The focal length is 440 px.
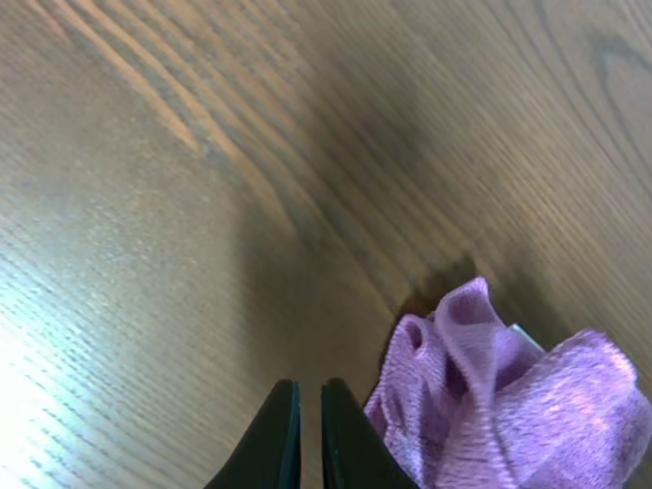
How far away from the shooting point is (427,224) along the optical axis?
25.7 centimetres

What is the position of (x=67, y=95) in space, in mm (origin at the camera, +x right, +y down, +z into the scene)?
(-114, -66, 188)

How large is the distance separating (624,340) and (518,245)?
115 millimetres

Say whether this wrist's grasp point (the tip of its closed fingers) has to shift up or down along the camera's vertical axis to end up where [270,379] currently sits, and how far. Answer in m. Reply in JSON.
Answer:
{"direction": "down", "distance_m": 0.033}

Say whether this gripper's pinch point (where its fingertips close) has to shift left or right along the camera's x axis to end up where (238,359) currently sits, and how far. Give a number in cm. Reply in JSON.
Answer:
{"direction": "left", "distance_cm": 3.7}

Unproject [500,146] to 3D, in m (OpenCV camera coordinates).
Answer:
(0.108, -0.061, 0.280)

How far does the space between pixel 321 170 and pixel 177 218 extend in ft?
0.255

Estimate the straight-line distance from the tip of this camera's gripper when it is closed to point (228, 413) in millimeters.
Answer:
131

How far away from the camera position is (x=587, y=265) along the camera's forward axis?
305 millimetres

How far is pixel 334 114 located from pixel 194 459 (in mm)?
186

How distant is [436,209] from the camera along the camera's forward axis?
0.852 ft

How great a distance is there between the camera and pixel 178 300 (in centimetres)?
20.3

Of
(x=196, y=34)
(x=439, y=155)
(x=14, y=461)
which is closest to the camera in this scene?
(x=14, y=461)

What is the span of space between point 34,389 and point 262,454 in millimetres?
165

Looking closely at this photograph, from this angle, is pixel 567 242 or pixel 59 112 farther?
pixel 567 242

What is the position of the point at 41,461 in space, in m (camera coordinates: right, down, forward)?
(-0.121, 0.092, 0.179)

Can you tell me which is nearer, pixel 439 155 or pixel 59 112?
pixel 59 112

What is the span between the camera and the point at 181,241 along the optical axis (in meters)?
0.204

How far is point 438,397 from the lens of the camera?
0.739 ft

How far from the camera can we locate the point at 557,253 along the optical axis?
295 millimetres

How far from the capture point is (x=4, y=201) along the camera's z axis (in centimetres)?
17.7

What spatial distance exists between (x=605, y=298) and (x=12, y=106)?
1.189 feet

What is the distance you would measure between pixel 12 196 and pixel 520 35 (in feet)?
0.997

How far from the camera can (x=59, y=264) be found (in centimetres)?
18.4

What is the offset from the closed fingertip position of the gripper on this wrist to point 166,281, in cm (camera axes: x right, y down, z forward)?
(-6.8, -1.7, 10.6)

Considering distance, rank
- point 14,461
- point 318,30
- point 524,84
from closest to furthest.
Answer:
1. point 14,461
2. point 318,30
3. point 524,84

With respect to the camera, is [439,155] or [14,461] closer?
[14,461]
